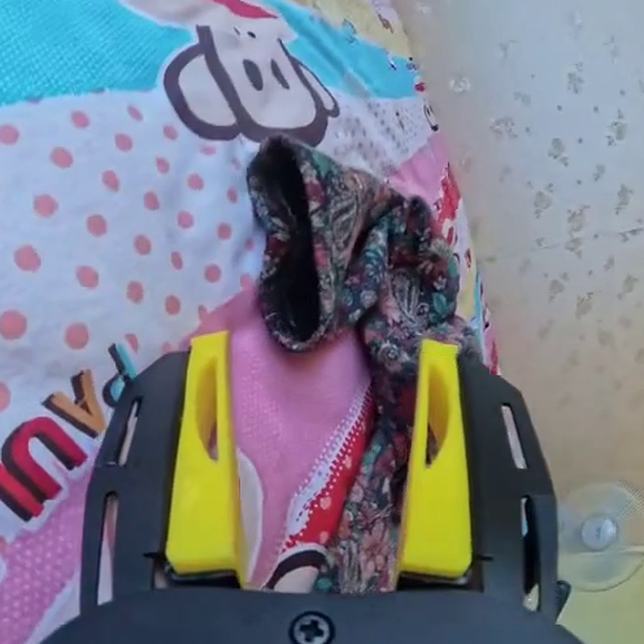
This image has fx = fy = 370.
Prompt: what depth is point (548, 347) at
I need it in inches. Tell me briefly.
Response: Looks like 43.5 in.

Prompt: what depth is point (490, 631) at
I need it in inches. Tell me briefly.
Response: Looks like 1.6 in.

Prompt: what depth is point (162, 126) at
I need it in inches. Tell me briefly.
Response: Looks like 6.3 in.

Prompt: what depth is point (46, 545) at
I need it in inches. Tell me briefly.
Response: Looks like 3.3 in.

